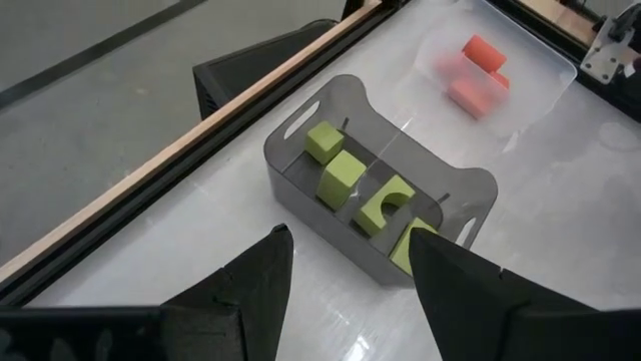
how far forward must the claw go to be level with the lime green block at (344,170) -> 0.193 m.
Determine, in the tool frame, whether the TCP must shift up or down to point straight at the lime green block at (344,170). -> Down.
